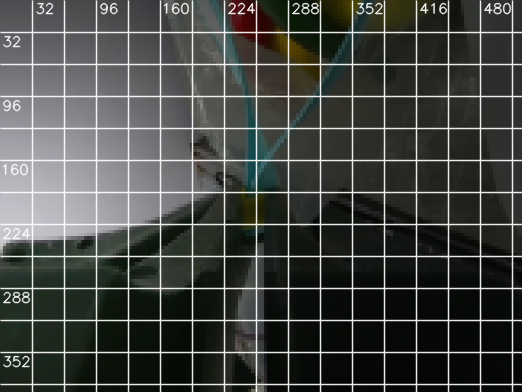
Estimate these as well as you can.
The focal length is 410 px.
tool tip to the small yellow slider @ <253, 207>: 1 cm
